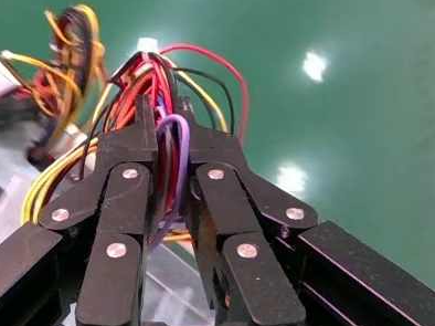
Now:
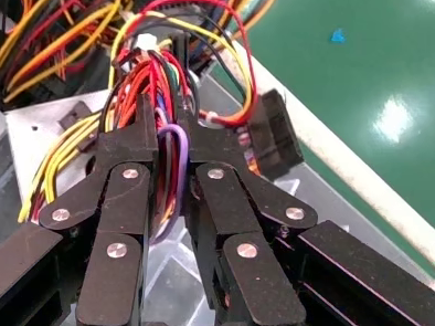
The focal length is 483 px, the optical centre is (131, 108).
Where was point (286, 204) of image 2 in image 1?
on the gripper
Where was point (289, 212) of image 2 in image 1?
on the gripper
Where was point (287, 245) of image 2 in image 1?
on the gripper
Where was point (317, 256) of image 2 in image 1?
on the gripper
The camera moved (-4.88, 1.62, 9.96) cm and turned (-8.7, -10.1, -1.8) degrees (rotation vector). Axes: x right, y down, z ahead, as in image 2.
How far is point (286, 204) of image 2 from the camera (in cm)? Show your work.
Same point in image 1: it moves with the camera, so can't triangulate
Depth ≈ 10.6 cm
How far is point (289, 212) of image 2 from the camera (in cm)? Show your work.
Same point in image 1: it moves with the camera, so can't triangulate
Depth ≈ 10.3 cm
